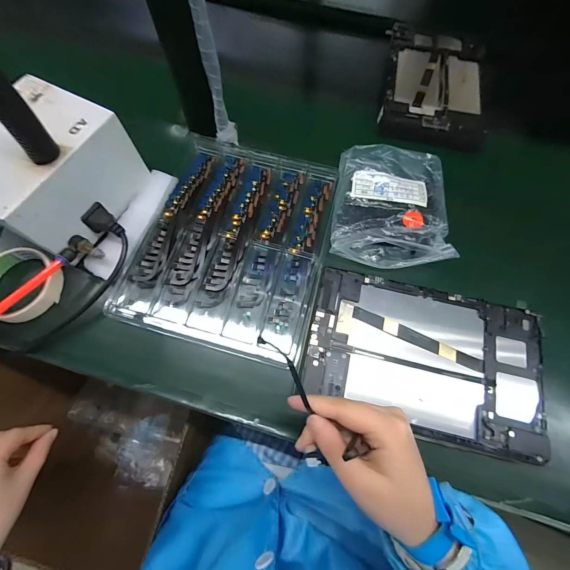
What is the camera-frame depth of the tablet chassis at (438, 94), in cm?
45.8
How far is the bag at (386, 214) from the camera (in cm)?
37.9
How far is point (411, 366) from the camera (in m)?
0.301
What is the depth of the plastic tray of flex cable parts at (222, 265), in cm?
36.9
